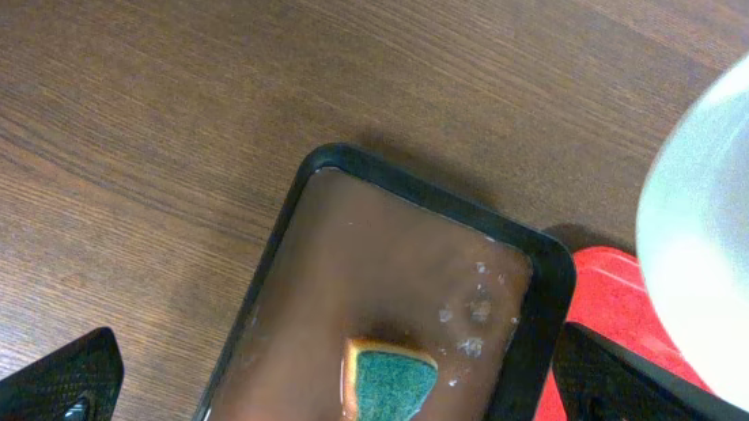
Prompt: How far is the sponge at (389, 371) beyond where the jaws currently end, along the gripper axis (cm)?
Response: 11.7

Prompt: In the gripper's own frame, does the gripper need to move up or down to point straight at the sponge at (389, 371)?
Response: down

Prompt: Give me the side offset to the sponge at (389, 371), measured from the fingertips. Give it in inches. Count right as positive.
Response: 1.1

